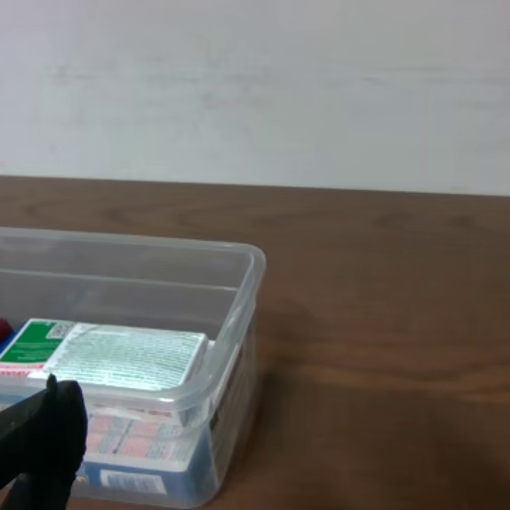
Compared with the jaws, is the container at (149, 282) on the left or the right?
left
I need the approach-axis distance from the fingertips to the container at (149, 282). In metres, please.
approx. 0.210 m
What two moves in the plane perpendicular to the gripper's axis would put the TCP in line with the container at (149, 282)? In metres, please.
left: 0.114 m, down: 0.080 m
